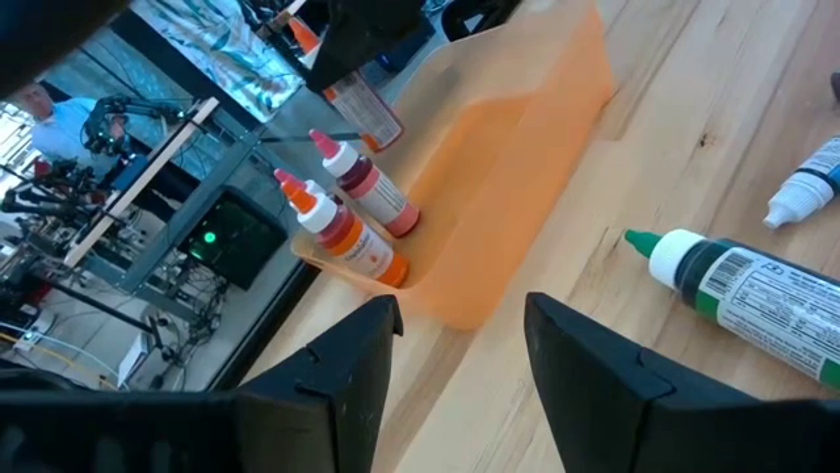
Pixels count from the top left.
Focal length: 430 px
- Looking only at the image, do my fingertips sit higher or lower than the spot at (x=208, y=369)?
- In the image, the fingertips appear higher than the spot at (x=208, y=369).
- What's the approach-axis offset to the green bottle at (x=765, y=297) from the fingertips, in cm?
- 4.2 cm ahead.
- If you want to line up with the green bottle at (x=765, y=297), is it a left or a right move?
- Going by the photo, right.
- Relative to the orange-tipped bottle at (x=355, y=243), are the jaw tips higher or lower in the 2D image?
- The jaw tips are lower in the 2D image.
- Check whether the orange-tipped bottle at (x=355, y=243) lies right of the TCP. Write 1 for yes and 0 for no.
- 0
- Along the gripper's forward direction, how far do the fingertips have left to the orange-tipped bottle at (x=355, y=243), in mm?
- I'd say 194 mm.
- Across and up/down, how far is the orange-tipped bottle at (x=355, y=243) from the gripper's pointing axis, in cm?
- Move 6.0 cm to the left and 5.3 cm down.
